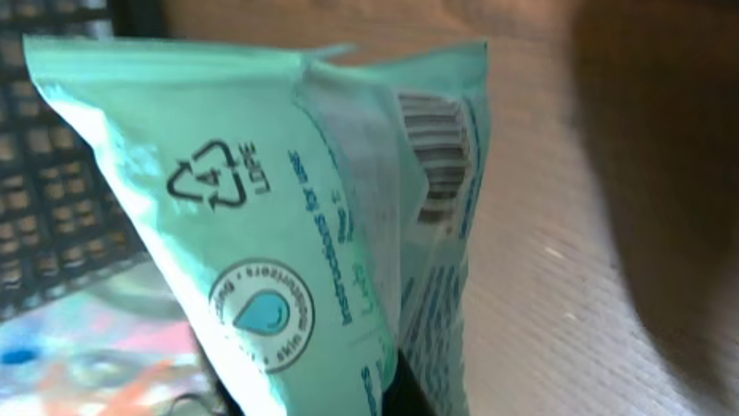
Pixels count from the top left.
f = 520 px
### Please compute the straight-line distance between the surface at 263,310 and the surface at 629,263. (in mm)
Just about 91 mm.

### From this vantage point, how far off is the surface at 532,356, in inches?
The depth is 6.1 in.

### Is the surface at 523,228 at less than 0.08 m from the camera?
no

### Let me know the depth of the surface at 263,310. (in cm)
The depth is 6.4 cm.

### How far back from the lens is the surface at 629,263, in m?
I'd say 0.120 m.

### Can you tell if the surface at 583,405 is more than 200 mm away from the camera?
no

